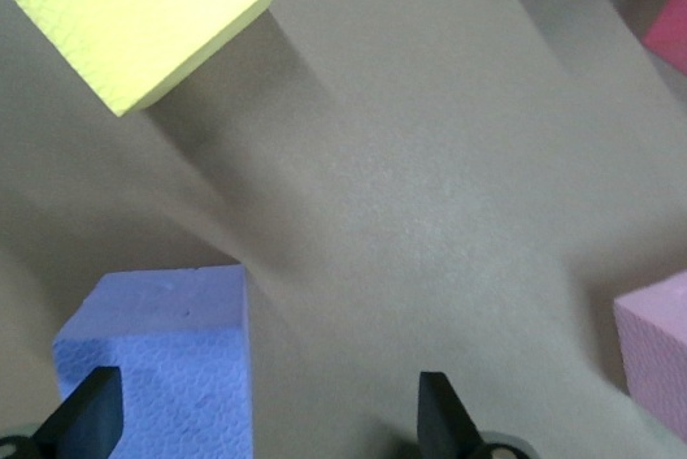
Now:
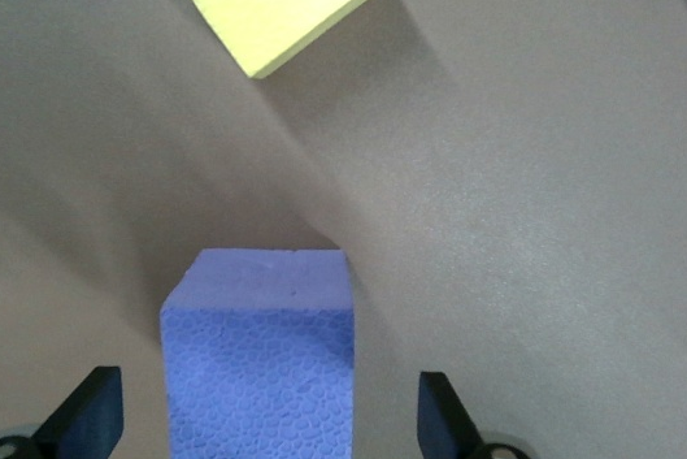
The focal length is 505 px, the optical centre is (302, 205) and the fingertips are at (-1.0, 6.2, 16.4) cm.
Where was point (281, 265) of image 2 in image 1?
[180, 285]
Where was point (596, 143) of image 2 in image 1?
[468, 150]
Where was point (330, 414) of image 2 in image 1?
[228, 425]
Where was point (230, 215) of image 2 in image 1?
[129, 238]
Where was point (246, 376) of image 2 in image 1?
[143, 398]
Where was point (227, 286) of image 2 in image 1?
[124, 312]
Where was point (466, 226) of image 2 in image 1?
[358, 233]
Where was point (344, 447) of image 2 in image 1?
[244, 455]
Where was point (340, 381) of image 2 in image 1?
[234, 394]
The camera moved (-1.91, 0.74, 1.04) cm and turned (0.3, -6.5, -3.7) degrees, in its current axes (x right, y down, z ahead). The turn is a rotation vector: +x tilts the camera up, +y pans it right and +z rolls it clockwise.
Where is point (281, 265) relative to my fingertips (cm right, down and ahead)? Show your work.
Match in image 1: (180, 285)
Lens distortion: small
With the camera's turn undone = (180, 285) rotated by (-0.3, 6.5, 3.7) degrees = (234, 280)
Disparity in x = 234 - 281 = -47 px
Pixels from centre = 234 - 302 = -68 px
Depth = (focal length * move right - pixels from centre * move ahead) / disparity = (505 * (-1.91) - (-68) * 1.04) / (-47) = (-964.55 - (-70.72)) / (-47) = -893.83 / (-47) = 19.0 cm
Right of the camera = (x - centre x) * depth / focal length = (281 - 302) * 19.0 / 505 = -0.8 cm
Down from the camera = (y - centre y) * depth / focal length = (265 - 205) * 19.0 / 505 = 2.3 cm
Offset = (right, down, depth) - fingertips = (-0.8, 2.3, 19.0) - (-1.0, 6.2, 16.4) = (0.2, -3.9, 2.6) cm
Between the fingers? no
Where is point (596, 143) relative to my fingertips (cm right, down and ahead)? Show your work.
Match in image 1: (468, 150)
Lens distortion: small
With the camera's turn undone = (468, 150) rotated by (-0.3, 6.5, 3.7) degrees = (537, 163)
Disparity in x = 537 - 596 = -59 px
Pixels from centre = 537 - 302 = 235 px
Depth = (focal length * move right - pixels from centre * move ahead) / disparity = (505 * (-1.91) - 235 * 1.04) / (-59) = (-964.55 - 244.4) / (-59) = -1208.95 / (-59) = 20.5 cm
Right of the camera: about 12.1 cm
Down from the camera: about -2.5 cm
Offset = (right, down, depth) - fingertips = (12.1, -2.5, 20.5) - (-1.0, 6.2, 16.4) = (13.1, -8.7, 4.1) cm
Between the fingers? no
